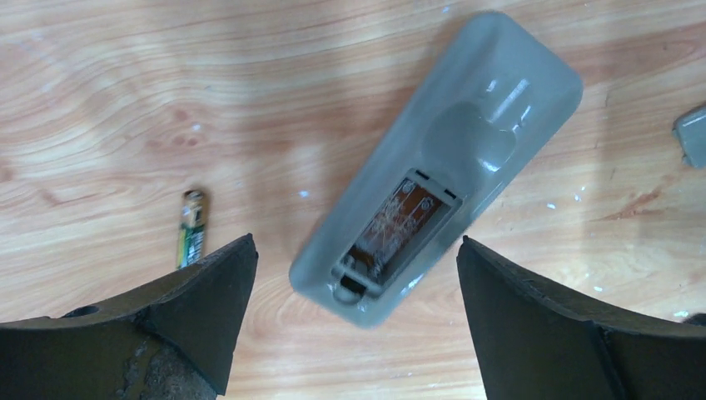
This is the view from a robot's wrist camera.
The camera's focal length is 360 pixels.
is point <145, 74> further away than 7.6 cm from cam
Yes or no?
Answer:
yes
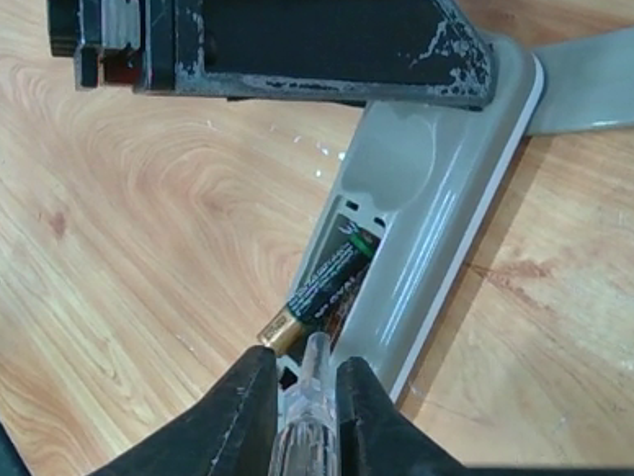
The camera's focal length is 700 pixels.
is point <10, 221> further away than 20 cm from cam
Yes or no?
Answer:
yes
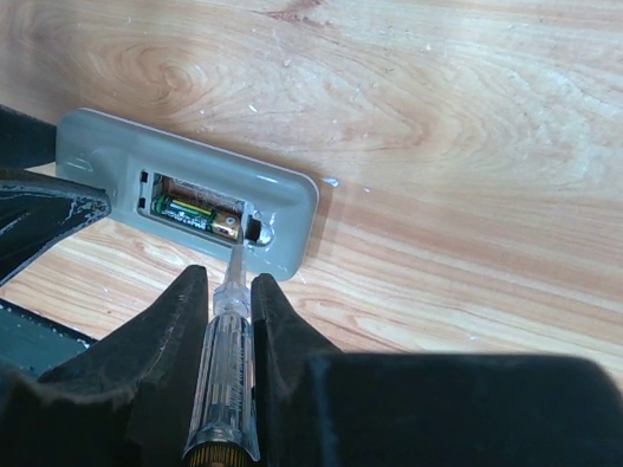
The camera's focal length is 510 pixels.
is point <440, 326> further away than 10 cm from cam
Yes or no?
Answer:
yes
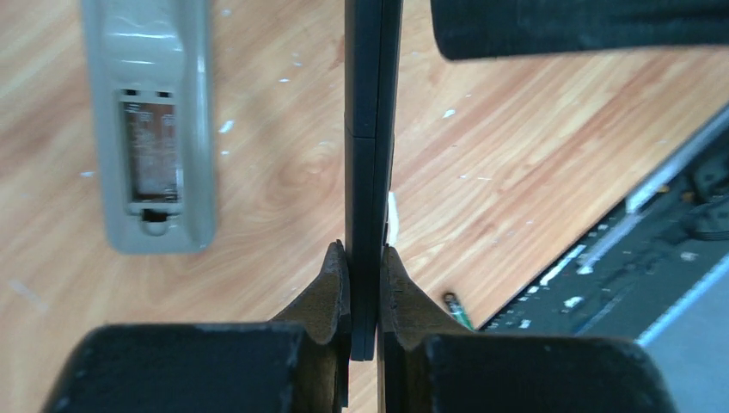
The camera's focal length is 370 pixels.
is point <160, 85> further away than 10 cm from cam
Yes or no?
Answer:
yes
